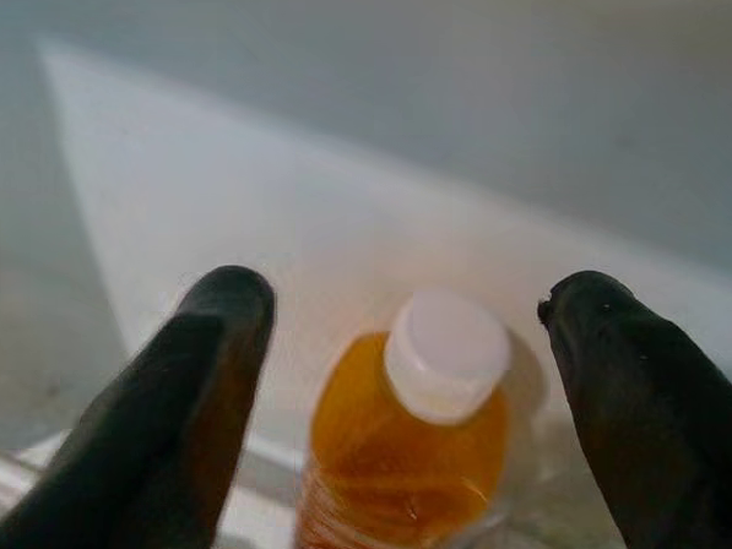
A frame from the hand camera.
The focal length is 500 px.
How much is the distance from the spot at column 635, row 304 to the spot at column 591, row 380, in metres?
Approximately 0.015 m.
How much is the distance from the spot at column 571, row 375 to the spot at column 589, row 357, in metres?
Approximately 0.011 m.
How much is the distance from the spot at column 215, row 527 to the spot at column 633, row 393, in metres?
Approximately 0.063 m.
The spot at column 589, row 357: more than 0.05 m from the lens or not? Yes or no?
Yes.
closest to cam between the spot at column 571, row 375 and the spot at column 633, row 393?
The spot at column 633, row 393.
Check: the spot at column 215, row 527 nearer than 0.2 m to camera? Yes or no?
Yes.
